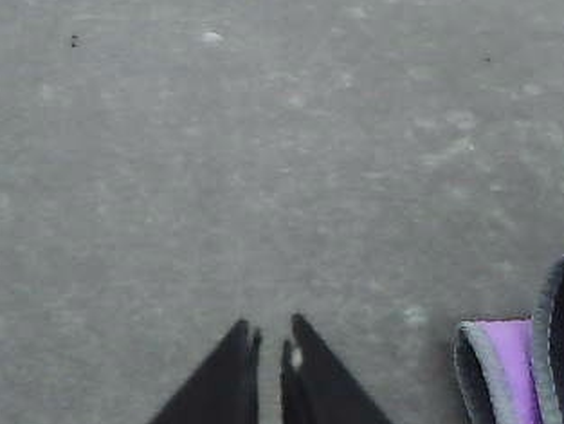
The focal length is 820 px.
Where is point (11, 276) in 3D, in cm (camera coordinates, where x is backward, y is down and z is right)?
(-29.9, 2.3, -9.8)

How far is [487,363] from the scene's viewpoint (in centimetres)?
25.3

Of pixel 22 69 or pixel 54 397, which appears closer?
pixel 54 397

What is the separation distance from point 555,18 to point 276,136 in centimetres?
25.0

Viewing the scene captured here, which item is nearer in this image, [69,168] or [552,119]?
[69,168]

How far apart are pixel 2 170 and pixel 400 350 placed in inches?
7.26

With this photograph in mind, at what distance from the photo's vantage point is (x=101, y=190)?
345 millimetres

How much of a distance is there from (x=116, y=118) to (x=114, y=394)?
0.551ft

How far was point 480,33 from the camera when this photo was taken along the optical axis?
0.507m

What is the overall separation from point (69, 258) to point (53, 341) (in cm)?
4.2

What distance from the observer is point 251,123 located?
398 millimetres

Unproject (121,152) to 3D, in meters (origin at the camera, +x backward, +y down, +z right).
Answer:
(-0.369, -0.027, -0.073)

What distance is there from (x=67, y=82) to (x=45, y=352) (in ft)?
0.608

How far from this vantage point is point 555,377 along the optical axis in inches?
9.63

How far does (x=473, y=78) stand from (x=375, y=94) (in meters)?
0.063

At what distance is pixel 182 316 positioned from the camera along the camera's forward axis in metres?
0.291

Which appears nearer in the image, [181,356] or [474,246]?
[181,356]

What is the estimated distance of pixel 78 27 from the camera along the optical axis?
467mm

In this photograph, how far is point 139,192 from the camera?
346 mm

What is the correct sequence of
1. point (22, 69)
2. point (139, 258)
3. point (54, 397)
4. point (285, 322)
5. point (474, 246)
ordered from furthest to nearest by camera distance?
1. point (22, 69)
2. point (474, 246)
3. point (139, 258)
4. point (285, 322)
5. point (54, 397)

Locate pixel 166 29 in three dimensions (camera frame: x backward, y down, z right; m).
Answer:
(-0.475, -0.107, -0.068)

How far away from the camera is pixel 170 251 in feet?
1.042

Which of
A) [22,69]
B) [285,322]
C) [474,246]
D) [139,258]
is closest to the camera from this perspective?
[285,322]
